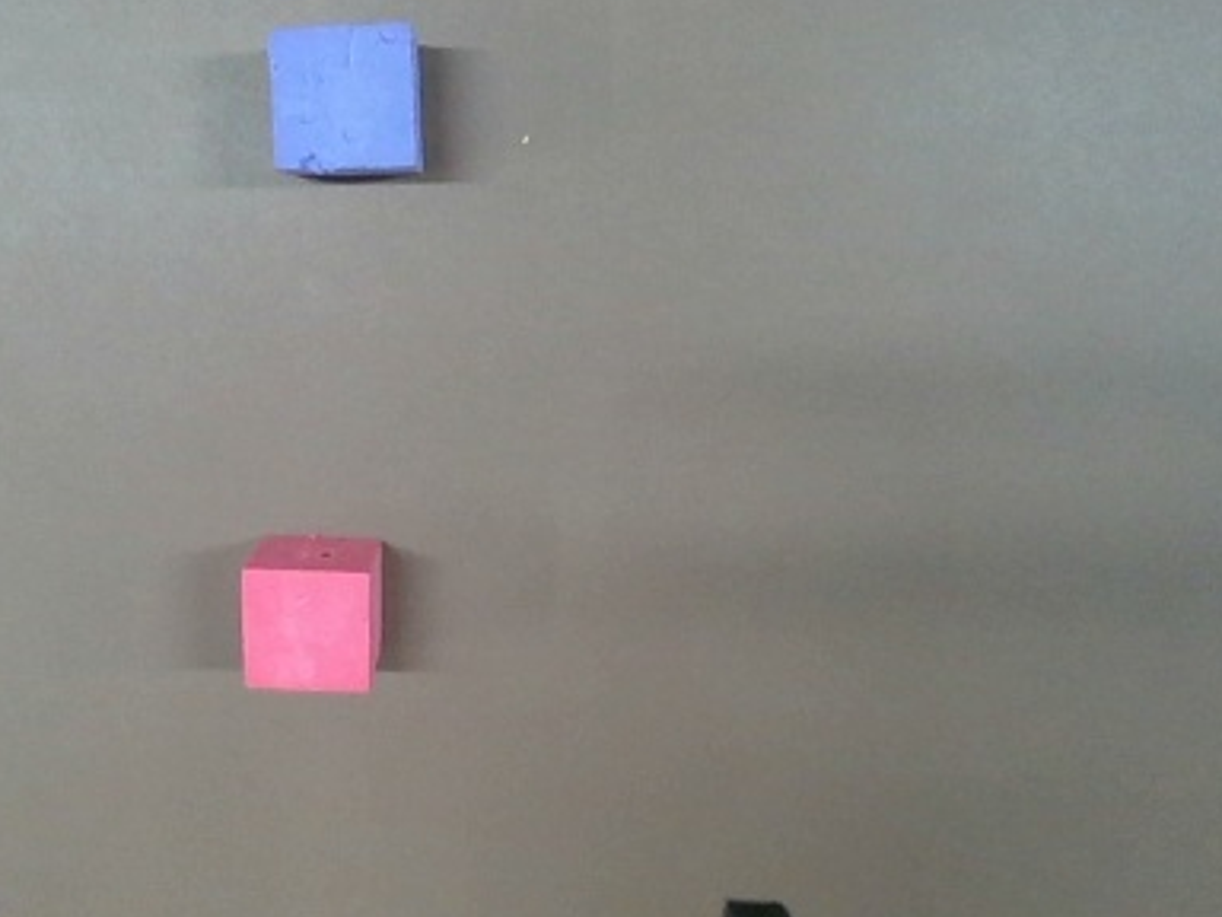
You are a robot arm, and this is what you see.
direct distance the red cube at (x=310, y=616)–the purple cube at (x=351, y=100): 229 millimeters
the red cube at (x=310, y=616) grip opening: 67 millimeters
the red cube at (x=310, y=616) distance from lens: 571 millimeters
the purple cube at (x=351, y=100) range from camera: 521 millimeters
